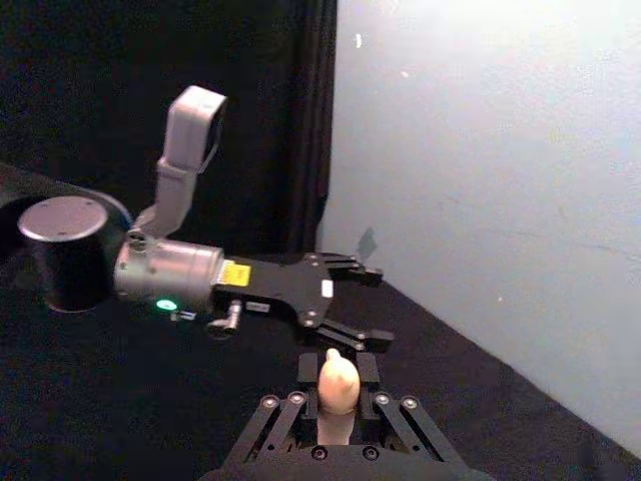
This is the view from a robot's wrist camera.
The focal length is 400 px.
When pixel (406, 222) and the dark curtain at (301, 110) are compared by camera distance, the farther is the dark curtain at (301, 110).
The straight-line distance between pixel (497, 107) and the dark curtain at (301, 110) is 521 millimetres.
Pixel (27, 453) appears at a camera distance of 310 millimetres.
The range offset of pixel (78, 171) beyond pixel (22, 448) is 493 millimetres.
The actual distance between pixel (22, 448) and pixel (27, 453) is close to 8 millimetres.
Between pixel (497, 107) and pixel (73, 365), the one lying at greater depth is pixel (497, 107).
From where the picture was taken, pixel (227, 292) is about 318 millimetres away.
